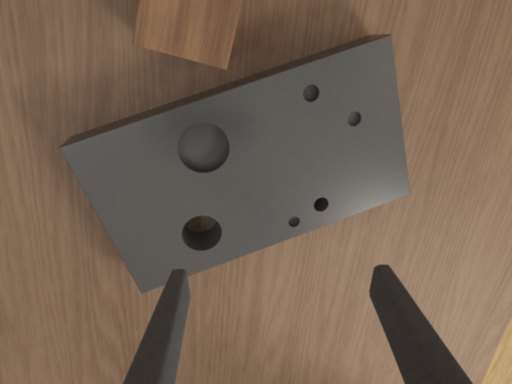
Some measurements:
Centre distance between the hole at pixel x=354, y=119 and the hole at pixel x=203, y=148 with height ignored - 95 millimeters
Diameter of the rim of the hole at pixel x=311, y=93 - 10 millimeters
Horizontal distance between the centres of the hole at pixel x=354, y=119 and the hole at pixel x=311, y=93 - 33 millimeters
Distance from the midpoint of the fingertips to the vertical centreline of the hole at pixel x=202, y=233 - 46 millimeters
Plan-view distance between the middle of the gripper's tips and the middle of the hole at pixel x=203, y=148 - 25 millimeters
